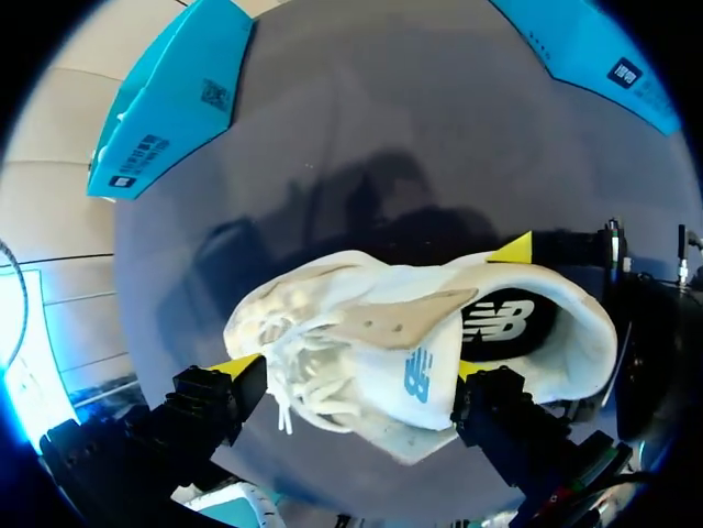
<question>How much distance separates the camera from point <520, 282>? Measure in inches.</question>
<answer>Close to 3.6 in.</answer>
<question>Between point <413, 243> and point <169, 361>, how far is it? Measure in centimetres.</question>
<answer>It's about 47.6 cm.</answer>
